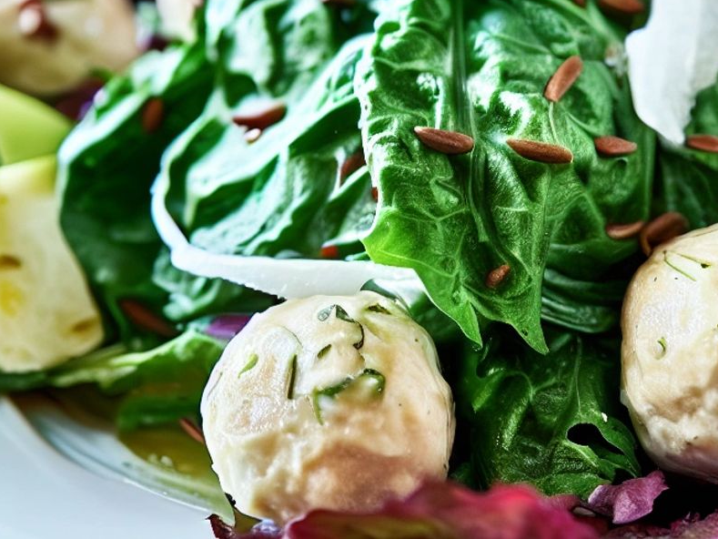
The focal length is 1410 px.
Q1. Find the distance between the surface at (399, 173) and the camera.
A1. 174 millimeters

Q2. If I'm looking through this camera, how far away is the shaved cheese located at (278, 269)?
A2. 195 millimeters

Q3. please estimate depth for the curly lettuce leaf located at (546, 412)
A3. 189 millimeters

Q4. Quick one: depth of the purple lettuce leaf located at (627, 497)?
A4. 179 millimeters

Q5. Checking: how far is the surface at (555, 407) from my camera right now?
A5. 190 millimeters

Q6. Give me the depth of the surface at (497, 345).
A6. 194 millimeters

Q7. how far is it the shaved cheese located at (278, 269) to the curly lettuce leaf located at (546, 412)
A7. 43 millimeters

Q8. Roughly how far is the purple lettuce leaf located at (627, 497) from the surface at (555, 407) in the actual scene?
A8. 17 millimeters

